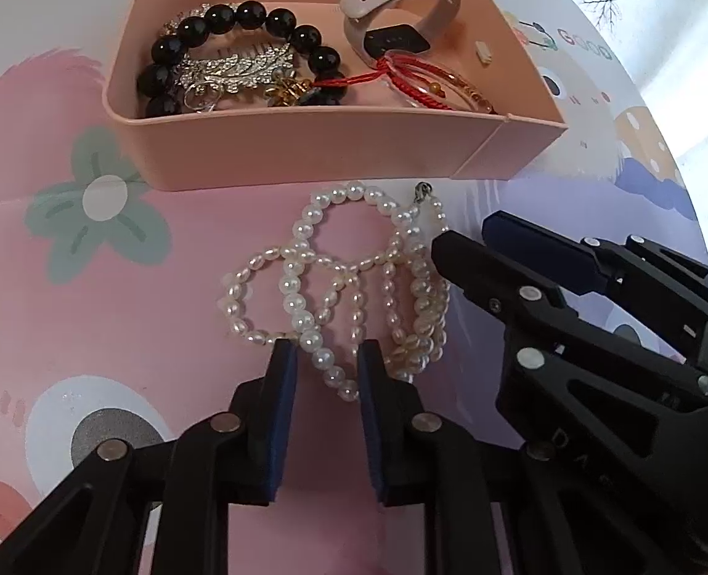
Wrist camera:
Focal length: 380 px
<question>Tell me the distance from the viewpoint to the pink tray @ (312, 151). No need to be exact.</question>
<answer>13cm</answer>
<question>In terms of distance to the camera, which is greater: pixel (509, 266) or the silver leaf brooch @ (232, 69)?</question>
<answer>the silver leaf brooch @ (232, 69)</answer>
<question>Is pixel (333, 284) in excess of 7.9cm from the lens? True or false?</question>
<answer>true</answer>
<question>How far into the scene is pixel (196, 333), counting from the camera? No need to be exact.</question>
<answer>13cm</answer>
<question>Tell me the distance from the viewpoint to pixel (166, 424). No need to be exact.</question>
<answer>12cm</answer>
